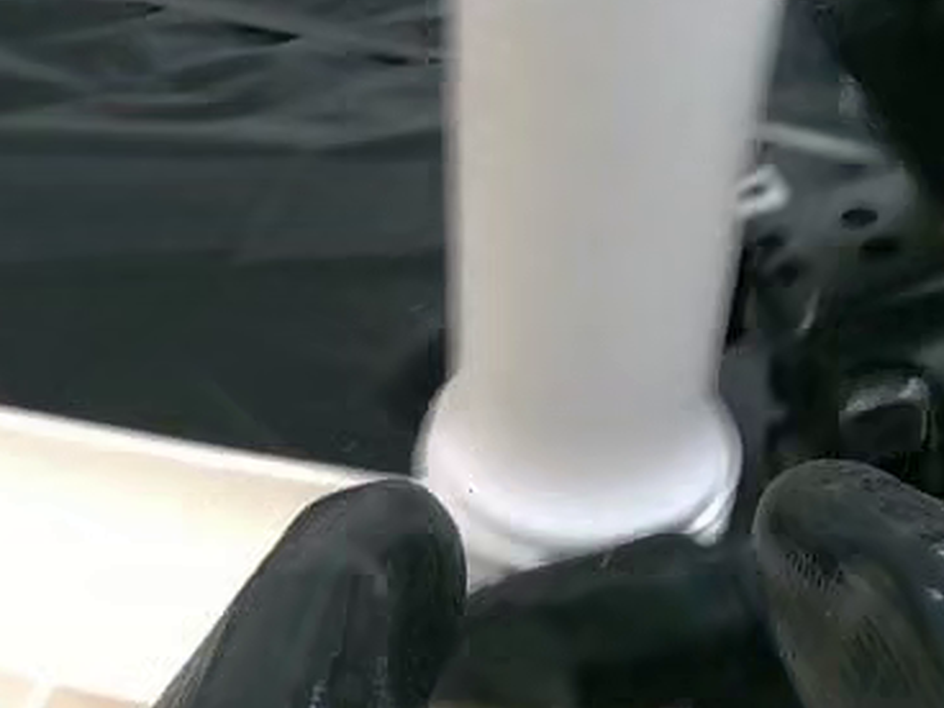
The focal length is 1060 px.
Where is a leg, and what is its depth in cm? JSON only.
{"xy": [601, 173], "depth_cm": 14.1}
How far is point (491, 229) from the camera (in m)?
0.153
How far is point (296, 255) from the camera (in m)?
0.357
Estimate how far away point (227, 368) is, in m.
0.302
